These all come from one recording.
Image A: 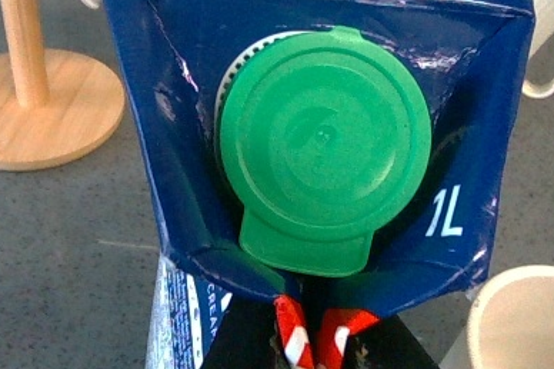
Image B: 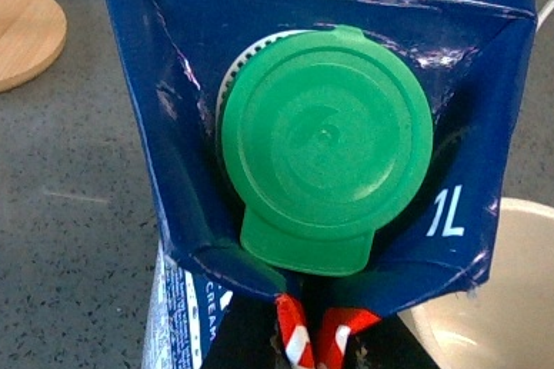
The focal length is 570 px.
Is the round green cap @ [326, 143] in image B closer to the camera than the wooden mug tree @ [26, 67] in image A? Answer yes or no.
Yes.
